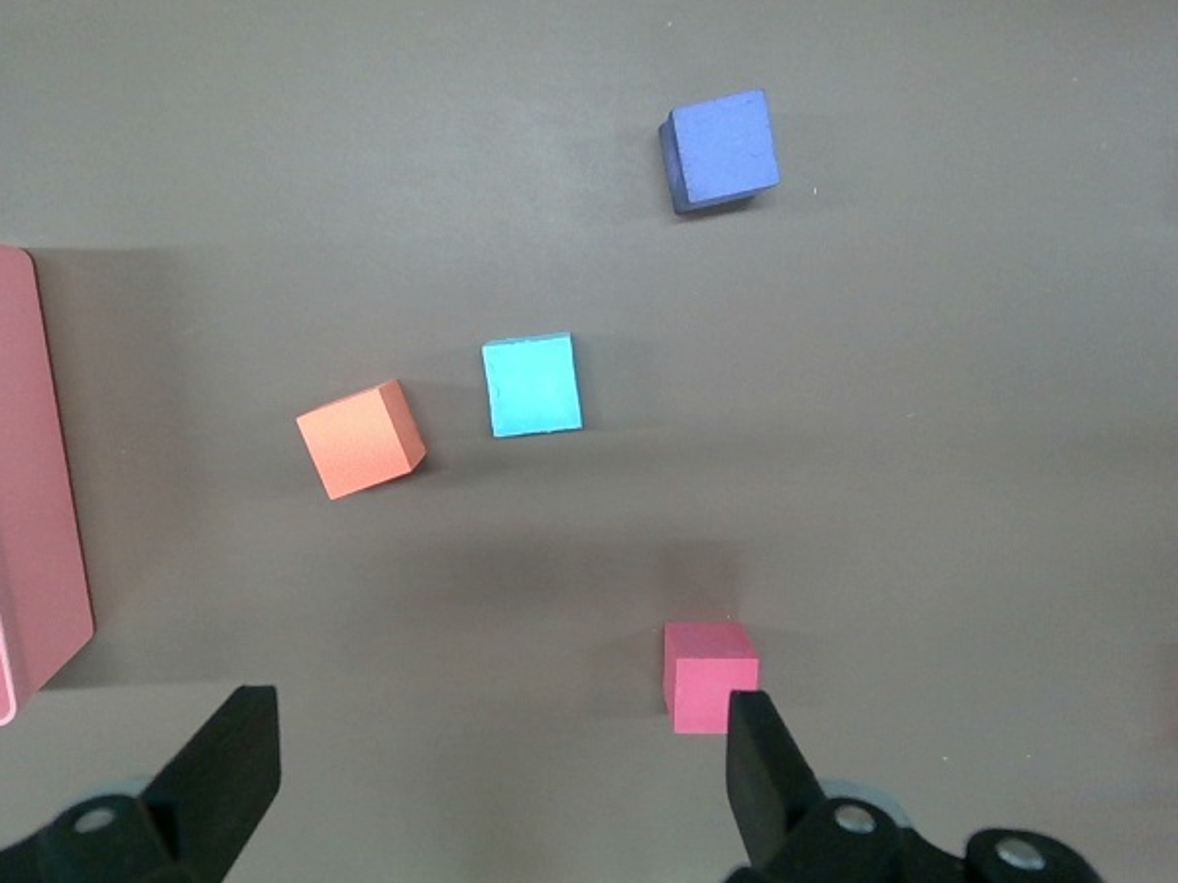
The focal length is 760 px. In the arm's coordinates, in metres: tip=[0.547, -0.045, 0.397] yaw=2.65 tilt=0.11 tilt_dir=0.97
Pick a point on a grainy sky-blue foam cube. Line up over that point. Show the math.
Grainy sky-blue foam cube: at (533, 390)
Going straight down, the gripper lands at: (545, 411)
Offset right in the image ≈ -0.008 m
Offset up in the image ≈ 0.014 m
Image right, in the arm's axes = (cos(yaw), sin(yaw)) = (cos(2.65), sin(2.65)) = (-0.882, 0.472)
Image up, in the arm's axes = (-sin(yaw), cos(yaw)) = (-0.472, -0.882)
Move = offset right × image right + offset up × image up = -0.008 × (-0.882, 0.472) + 0.014 × (-0.472, -0.882) = (0.000, -0.016) m
New position = tip + move = (0.547, -0.045) + (0.000, -0.016) = (0.547, -0.061) m
Distance to move = √(0.000² + (-0.016)²) = 0.016 m
Already lined up (within 0.02 m)? 0.016 < 0.02, so yes
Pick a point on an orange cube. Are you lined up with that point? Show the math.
Orange cube: at (362, 439)
Going straight down, the gripper lands at: (545, 411)
Offset right in the image ≈ -0.121 m
Offset up in the image ≈ -0.016 m
Image right, in the arm's axes = (cos(yaw), sin(yaw)) = (cos(2.65), sin(2.65)) = (-0.882, 0.472)
Image up, in the arm's axes = (-sin(yaw), cos(yaw)) = (-0.472, -0.882)
Move = offset right × image right + offset up × image up = -0.121 × (-0.882, 0.472) + (-0.016) × (-0.472, -0.882) = (0.114, -0.043) m
New position = tip + move = (0.547, -0.045) + (0.114, -0.043) = (0.661, -0.088) m
Distance to move = √(0.114² + (-0.043)²) = 0.122 m
Lined up (within 0.02 m)? 0.122 ≥ 0.02, so no
